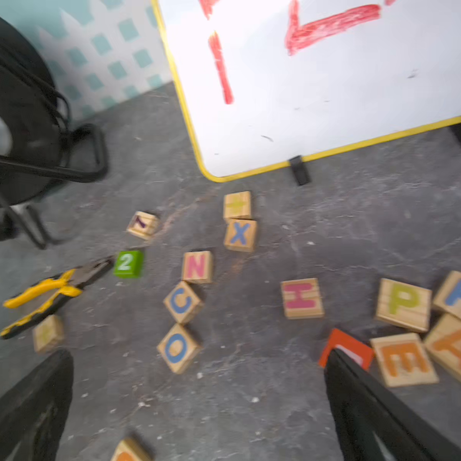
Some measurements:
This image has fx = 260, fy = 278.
Would the gripper have to move left or right to meet the pliers?
(A) left (B) right

A

The whiteboard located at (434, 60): lateral and vertical shift needed to align the TCP?
(A) left by 8.1 in and down by 4.2 in (B) right by 8.1 in and up by 4.2 in (C) left by 8.1 in and up by 4.2 in (D) right by 8.1 in and down by 4.2 in

B

How much space is there between your fingertips and the pale-wood block located at (403, 301)?
(A) 4.2 in (B) 7.5 in (C) 2.3 in (D) 13.6 in

B

Project the fingertip-to-whiteboard vector onto the approach axis: how long is it?
(A) 14.9 in (B) 8.0 in

B

